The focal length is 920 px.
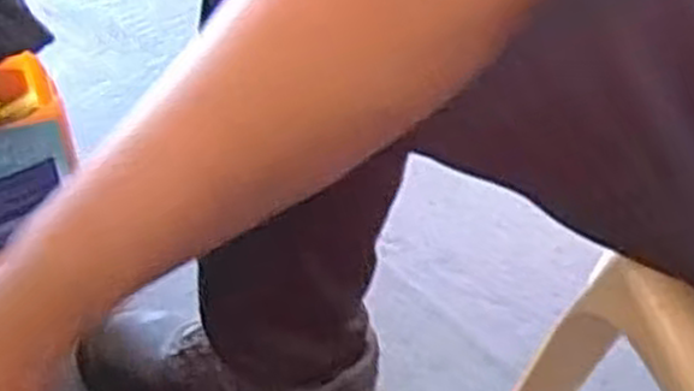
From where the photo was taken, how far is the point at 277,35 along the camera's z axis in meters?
0.333

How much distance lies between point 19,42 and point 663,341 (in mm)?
483

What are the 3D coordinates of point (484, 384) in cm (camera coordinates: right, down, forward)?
(13.1, 18.1, 90.7)

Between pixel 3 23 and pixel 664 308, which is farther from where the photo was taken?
pixel 3 23

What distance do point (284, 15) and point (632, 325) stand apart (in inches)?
11.46

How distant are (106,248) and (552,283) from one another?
708 millimetres

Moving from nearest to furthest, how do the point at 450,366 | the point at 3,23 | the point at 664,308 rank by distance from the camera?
the point at 664,308 < the point at 3,23 < the point at 450,366

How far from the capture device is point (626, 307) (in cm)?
51.8

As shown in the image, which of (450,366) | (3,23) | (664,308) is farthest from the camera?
(450,366)

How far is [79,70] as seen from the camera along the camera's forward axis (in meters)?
1.184

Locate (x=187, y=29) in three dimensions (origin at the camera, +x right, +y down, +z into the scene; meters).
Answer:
(-0.225, -0.234, 1.275)

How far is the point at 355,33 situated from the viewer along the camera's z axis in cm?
33.5

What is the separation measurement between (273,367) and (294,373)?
0.017 m

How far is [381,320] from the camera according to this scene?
3.111 feet

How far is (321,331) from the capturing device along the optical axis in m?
0.753

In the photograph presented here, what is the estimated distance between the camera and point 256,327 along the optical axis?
0.753 meters

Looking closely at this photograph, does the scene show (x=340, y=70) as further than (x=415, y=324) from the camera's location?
No

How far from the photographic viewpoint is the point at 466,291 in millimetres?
976

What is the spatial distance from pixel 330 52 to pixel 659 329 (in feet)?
0.824

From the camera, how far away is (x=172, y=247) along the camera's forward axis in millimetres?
368

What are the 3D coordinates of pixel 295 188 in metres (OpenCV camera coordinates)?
(-0.021, -0.003, 0.376)

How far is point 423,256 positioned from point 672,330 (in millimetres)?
522
